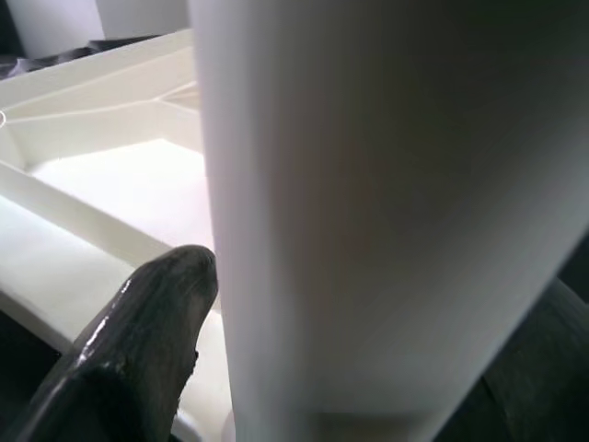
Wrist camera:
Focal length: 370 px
Input: Taking 8 cm as the threshold, is point x=371, y=77 beyond it from the camera?
(A) Yes
(B) No
Output: B
Input: Taking 10 cm as the threshold, is point x=499, y=401 beyond it from the camera?
(A) Yes
(B) No
Output: B
Input: Taking 3 cm as the threshold, is point x=300, y=378 beyond it from the camera?
(A) No
(B) Yes
Output: B
Input: Taking 5 cm as the threshold, is point x=296, y=371 beyond it from the camera?
(A) No
(B) Yes
Output: B
Input: Taking 20 cm as the threshold, is point x=440, y=419 beyond it from the camera?
(A) Yes
(B) No
Output: B
Input: Taking 9 cm as the threshold, is point x=304, y=392 beyond it from the camera?
(A) Yes
(B) No
Output: B
Input: Estimate the true distance between point x=304, y=392 and point x=513, y=358.
(A) 4 cm
(B) 2 cm
Output: A
Input: How far into the scene is point x=513, y=358, counting from the camera?
(A) 11 cm
(B) 6 cm
(C) 30 cm
(D) 18 cm
Output: B
